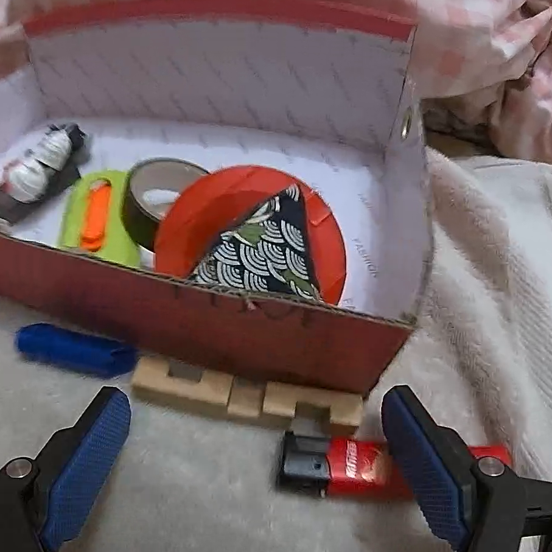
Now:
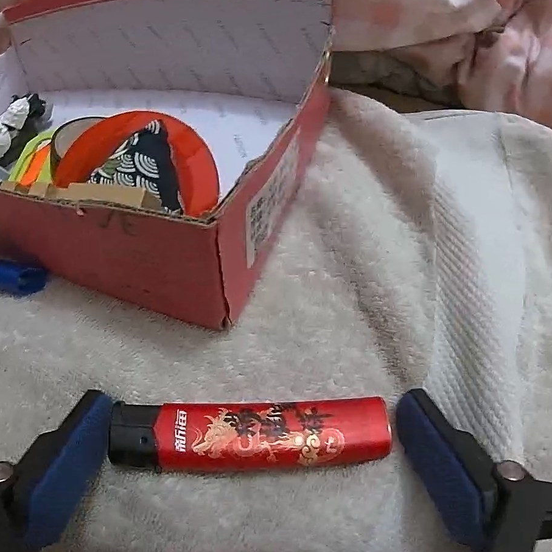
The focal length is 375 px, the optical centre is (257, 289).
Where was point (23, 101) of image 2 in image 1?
[62, 136]
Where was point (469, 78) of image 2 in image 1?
[501, 119]
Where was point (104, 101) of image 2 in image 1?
[149, 134]
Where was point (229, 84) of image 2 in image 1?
[288, 124]
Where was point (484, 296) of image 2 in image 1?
out of view
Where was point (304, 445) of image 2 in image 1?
hidden
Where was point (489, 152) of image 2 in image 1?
[537, 204]
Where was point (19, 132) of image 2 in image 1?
[57, 172]
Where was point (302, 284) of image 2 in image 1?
[412, 350]
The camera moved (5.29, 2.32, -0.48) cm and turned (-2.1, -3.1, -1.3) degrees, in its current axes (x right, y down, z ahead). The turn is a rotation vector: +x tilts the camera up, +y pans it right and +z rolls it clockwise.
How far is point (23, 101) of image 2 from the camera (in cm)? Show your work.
Match in image 1: (62, 136)
Lens distortion: too large to triangulate
Depth by eye ≈ 17.8 cm
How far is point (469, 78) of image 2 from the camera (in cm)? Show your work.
Match in image 1: (501, 119)
Lens distortion: too large to triangulate
Depth by eye ≈ 23.7 cm
